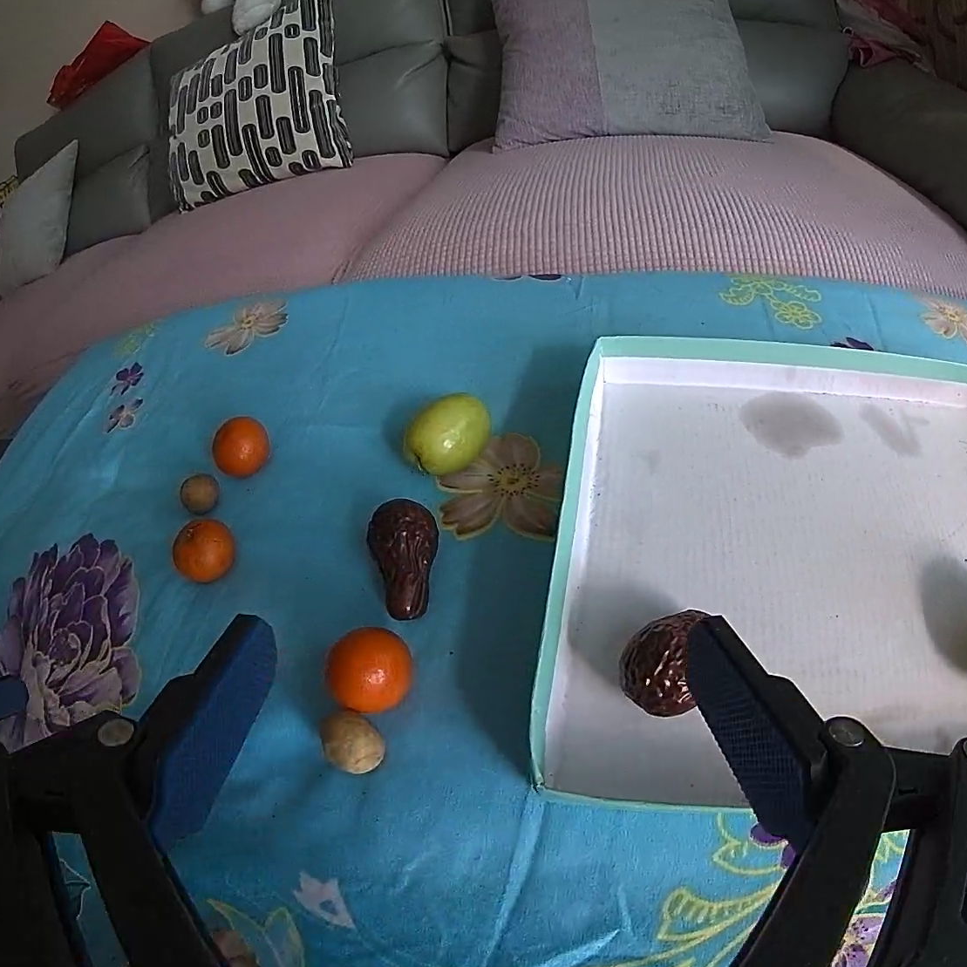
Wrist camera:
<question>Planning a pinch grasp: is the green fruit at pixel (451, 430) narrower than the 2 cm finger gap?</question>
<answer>No</answer>
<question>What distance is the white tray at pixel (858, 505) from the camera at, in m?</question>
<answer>0.214 m</answer>
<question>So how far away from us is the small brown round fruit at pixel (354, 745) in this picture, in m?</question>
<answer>0.179 m</answer>
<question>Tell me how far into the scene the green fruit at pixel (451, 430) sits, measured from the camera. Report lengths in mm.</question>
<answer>271 mm</answer>
